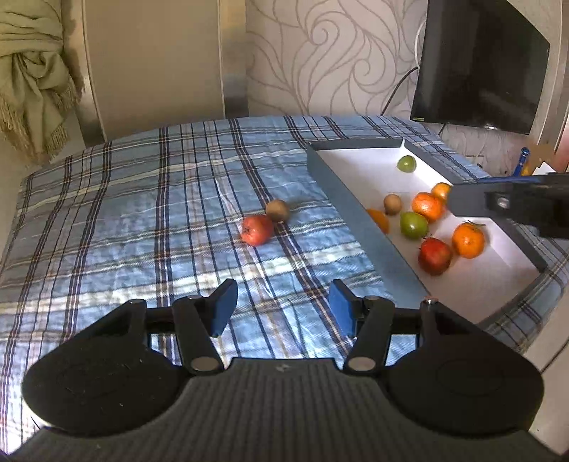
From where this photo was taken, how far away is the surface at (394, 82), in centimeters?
It's 64.5 cm away.

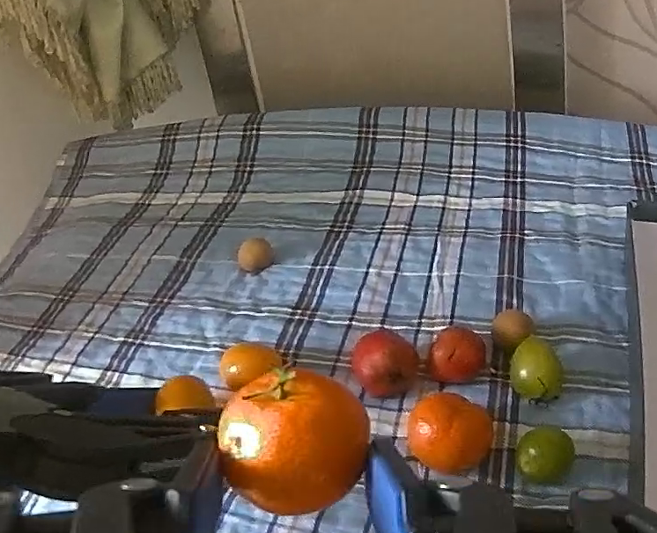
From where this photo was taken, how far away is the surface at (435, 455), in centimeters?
It's 28.3 cm away.

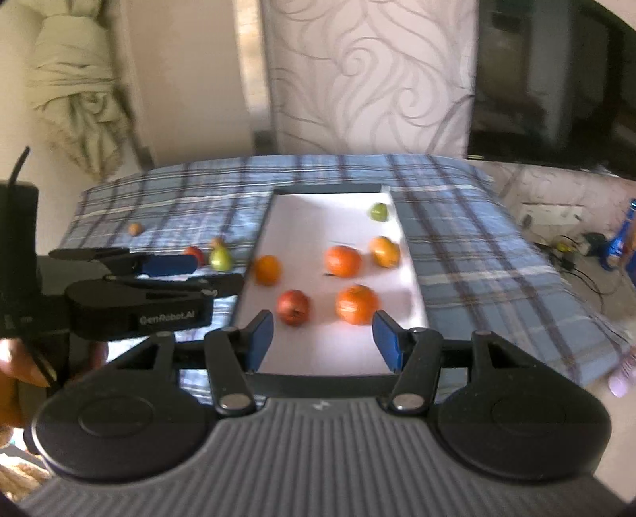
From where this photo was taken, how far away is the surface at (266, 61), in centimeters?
It's 53.0 cm away.

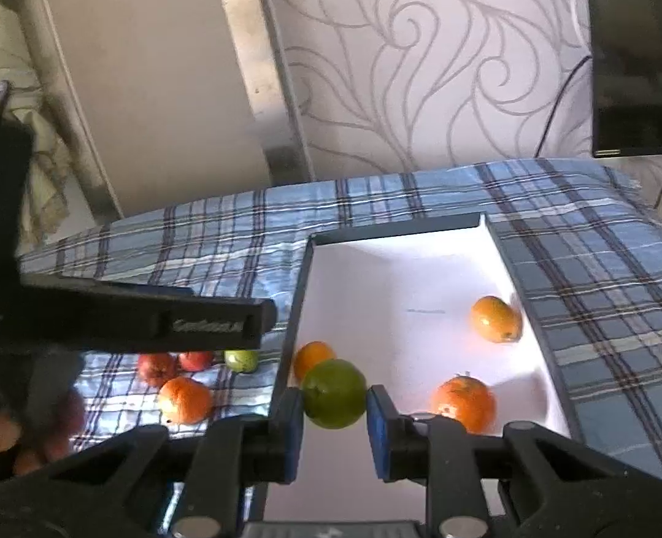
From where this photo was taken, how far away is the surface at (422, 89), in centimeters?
It's 65.4 cm away.

